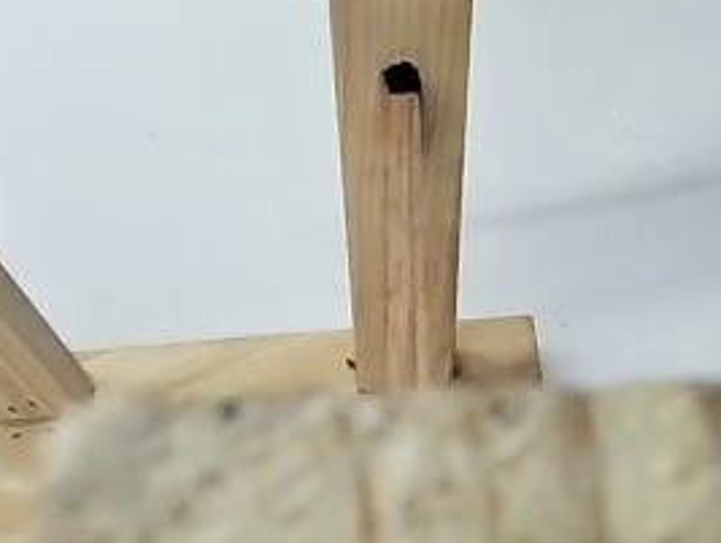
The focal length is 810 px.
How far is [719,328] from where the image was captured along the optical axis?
310 mm

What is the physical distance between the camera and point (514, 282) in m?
0.335

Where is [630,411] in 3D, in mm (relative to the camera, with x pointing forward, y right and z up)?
(52, 18, -9)

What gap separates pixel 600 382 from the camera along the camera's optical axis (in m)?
0.296

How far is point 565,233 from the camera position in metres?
0.350

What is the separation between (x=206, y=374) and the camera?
0.303 meters

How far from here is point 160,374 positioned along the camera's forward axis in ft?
1.006

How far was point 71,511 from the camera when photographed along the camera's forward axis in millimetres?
59

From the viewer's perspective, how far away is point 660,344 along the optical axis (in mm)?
307

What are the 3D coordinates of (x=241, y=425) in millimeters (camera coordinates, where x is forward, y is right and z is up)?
(57, -8, -11)

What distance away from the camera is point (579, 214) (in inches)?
14.04
